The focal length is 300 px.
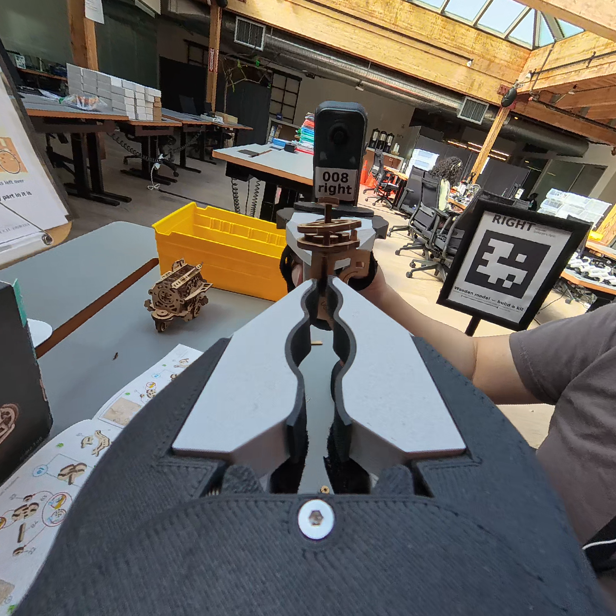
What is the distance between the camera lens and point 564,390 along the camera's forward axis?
1.184 ft

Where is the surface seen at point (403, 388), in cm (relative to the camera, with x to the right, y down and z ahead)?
(2.5, 2.1, 7.7)

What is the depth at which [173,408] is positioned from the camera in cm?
7.6

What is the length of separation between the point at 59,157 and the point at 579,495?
14.223 ft

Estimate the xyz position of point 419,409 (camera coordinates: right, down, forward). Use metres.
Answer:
(0.027, 0.024, 0.071)

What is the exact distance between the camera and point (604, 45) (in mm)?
4406

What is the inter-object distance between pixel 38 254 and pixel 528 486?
75.5 cm

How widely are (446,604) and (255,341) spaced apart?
0.07 meters

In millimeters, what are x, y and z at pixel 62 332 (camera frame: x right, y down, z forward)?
(-331, 33, 438)

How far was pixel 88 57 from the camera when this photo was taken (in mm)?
3589

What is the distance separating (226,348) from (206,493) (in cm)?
4.2

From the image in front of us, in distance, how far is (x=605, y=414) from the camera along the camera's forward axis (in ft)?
0.99

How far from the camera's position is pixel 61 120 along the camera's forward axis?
210.6cm

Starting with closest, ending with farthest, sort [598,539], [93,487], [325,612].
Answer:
1. [325,612]
2. [93,487]
3. [598,539]

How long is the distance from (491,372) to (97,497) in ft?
1.58

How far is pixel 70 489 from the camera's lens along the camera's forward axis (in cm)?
26.9

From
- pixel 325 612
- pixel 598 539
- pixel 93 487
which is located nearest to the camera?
pixel 325 612

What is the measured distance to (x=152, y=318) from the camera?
1.658 ft

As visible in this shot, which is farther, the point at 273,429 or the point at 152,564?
the point at 273,429

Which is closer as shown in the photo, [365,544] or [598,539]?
[365,544]

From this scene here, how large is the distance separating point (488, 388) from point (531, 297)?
0.50 m

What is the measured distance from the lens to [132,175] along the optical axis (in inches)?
155.52

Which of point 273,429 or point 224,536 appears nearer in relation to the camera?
point 224,536
